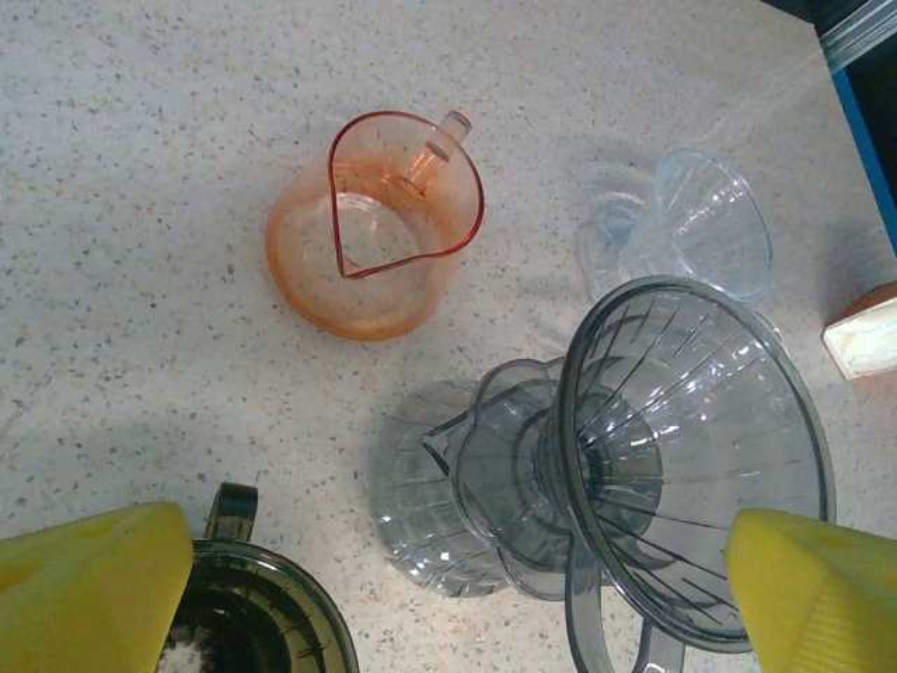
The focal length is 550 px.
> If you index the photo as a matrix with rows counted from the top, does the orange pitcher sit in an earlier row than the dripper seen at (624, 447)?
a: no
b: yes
b
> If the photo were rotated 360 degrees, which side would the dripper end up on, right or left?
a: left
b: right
b
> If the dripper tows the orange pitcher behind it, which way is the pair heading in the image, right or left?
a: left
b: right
b
